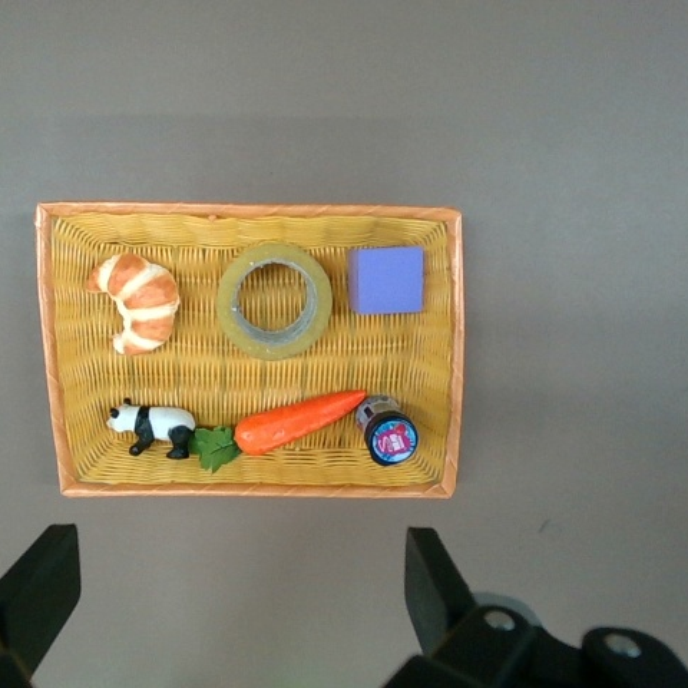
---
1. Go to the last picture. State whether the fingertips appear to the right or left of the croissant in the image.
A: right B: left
A
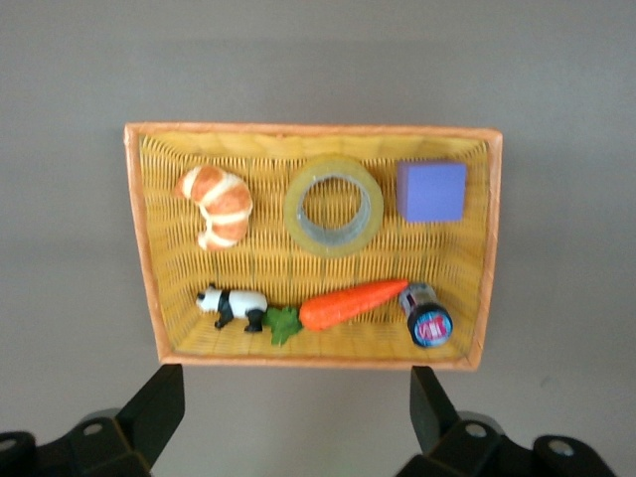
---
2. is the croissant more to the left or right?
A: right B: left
B
